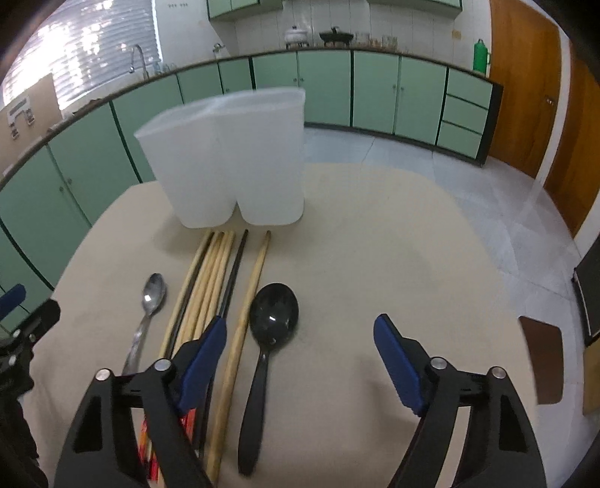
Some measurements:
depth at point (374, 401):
0.117 m
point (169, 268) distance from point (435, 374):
0.222 m
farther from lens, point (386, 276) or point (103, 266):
Point (103, 266)
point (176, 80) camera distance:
1.003 m
